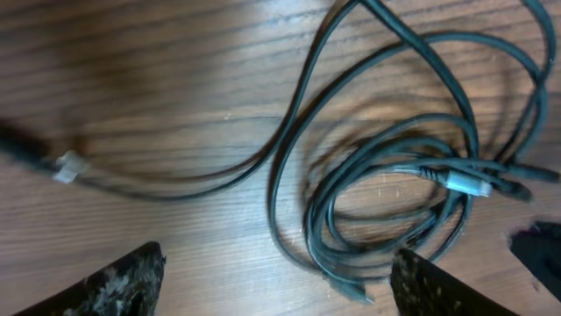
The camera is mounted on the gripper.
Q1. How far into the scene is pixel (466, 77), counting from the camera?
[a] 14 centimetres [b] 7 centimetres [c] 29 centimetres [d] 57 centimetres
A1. [a]

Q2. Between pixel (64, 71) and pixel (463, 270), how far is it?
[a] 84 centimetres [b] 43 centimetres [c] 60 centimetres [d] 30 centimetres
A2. [d]

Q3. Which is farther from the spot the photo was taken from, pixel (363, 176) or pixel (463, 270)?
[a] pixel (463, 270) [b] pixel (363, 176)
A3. [a]

